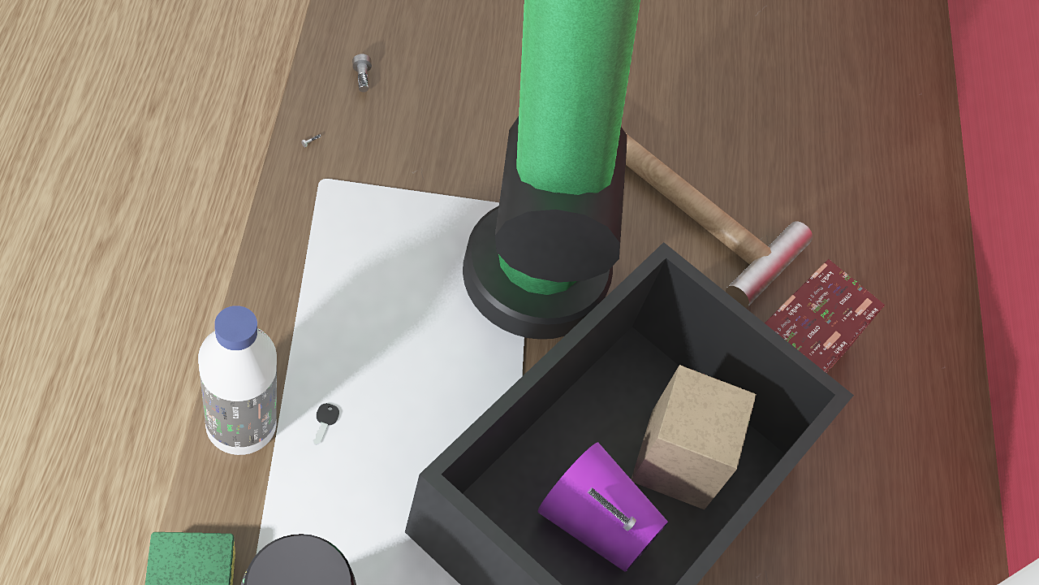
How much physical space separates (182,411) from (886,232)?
3.659 feet

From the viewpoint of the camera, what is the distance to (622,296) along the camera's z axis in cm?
100.5

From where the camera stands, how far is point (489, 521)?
885mm

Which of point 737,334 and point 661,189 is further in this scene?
point 661,189

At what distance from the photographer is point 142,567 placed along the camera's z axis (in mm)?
1745

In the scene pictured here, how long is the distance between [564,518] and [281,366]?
0.918 ft

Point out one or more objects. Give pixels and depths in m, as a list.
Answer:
- hammer (723, 227): 1.187 m
- bottle (239, 383): 0.907 m

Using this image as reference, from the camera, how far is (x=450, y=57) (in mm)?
1271

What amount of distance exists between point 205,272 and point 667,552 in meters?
1.201

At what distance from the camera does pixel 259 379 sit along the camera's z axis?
91.5 cm

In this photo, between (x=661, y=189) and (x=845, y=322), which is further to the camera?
(x=661, y=189)

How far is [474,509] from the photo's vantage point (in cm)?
88.7

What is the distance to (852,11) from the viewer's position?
1410 millimetres

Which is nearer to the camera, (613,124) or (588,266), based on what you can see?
(613,124)

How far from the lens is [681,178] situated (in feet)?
3.965

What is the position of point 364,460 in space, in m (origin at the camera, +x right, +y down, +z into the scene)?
(-0.129, 0.139, 1.022)

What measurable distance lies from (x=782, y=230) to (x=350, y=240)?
42.9cm

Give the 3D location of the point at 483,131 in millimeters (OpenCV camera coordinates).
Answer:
(-36, -161, 1228)
